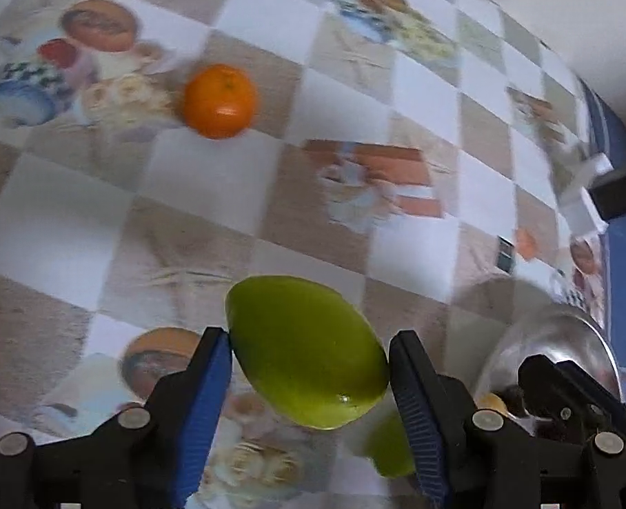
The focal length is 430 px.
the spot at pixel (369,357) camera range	11.1 cm
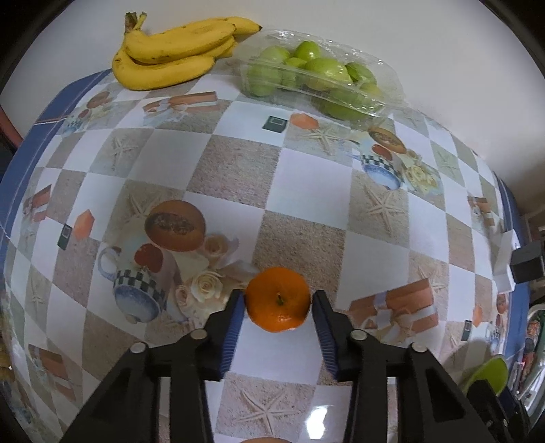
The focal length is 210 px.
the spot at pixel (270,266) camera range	14.9 cm
